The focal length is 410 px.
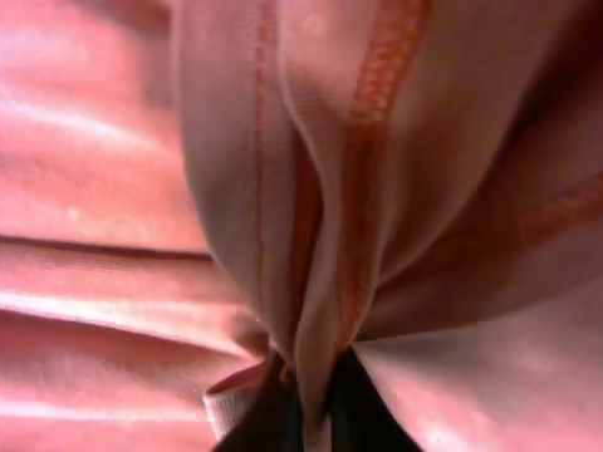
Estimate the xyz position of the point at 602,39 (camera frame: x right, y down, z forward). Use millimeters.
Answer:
(63, -39, 82)

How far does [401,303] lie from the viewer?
0.330 ft

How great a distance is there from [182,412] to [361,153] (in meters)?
0.085

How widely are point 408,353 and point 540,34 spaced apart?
80mm

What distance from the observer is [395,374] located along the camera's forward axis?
0.111m

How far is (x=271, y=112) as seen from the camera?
0.087m

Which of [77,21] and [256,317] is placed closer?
[77,21]

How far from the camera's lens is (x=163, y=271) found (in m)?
0.102

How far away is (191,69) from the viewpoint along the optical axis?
0.085m

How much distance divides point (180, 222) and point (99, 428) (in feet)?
0.238

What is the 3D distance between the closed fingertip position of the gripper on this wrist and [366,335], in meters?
0.018

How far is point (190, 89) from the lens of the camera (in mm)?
86

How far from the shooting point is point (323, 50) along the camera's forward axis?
0.083 metres

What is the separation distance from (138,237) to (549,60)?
100 mm

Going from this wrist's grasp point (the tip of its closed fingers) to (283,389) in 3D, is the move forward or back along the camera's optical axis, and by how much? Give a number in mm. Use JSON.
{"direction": "back", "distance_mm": 25}

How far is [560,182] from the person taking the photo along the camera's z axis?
0.090 m

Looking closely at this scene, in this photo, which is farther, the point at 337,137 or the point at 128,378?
the point at 128,378

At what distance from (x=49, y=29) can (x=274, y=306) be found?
2.94 inches

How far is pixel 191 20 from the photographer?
0.082 m

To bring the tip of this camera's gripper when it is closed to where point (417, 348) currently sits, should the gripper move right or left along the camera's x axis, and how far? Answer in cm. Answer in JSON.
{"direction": "right", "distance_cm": 2.8}

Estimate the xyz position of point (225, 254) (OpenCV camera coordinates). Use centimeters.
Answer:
(-1.8, 0.7, 9.8)

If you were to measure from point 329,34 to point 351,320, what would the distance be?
63 mm

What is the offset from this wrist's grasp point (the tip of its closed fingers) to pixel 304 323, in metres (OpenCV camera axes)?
(-0.002, -0.012, -0.001)

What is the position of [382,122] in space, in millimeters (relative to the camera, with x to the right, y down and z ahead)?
(18, -22, 87)
